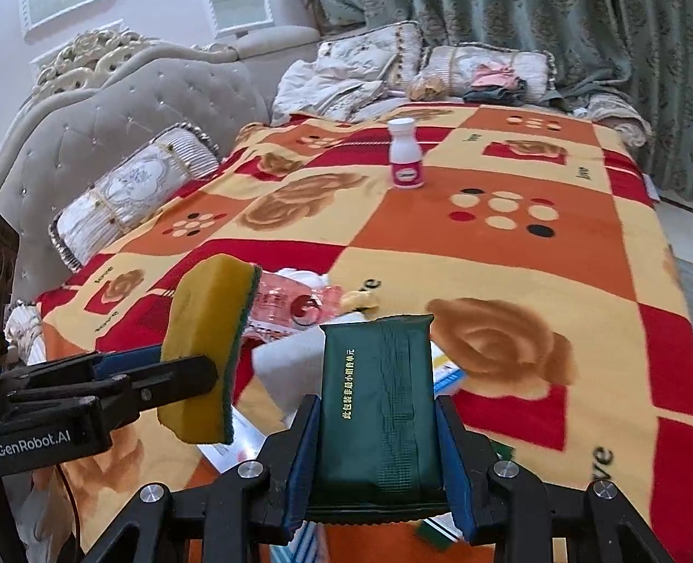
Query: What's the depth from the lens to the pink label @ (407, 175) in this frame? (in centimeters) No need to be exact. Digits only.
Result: 49
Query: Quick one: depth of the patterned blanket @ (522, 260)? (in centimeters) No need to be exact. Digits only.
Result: 33
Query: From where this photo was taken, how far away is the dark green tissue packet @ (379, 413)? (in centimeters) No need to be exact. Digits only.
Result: 11
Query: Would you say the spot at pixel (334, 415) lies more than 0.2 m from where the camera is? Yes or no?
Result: No.
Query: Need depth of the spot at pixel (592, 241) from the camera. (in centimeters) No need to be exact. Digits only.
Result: 33
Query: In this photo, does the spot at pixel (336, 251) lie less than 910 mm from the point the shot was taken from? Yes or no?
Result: Yes.
